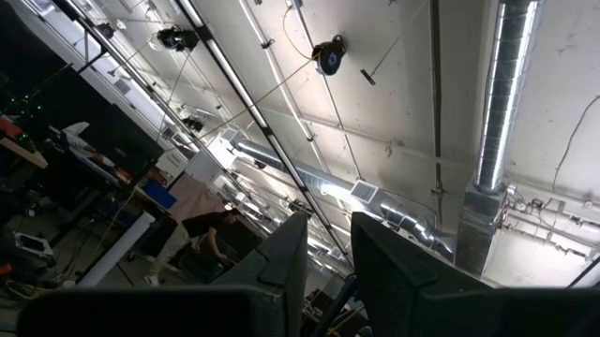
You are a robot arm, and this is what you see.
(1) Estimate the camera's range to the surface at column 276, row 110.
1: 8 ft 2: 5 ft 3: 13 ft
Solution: 3: 13 ft
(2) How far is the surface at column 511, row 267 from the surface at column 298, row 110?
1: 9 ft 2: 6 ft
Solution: 1: 9 ft
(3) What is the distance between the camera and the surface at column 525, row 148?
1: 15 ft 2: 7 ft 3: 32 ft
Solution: 2: 7 ft
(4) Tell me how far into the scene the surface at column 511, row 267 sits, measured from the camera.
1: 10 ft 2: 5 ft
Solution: 1: 10 ft
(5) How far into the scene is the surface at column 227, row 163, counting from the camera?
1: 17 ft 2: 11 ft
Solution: 1: 17 ft
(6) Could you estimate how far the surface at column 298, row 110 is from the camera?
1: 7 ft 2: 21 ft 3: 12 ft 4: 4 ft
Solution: 3: 12 ft
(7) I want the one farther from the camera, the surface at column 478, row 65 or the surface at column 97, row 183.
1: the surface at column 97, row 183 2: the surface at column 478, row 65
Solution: 1: the surface at column 97, row 183
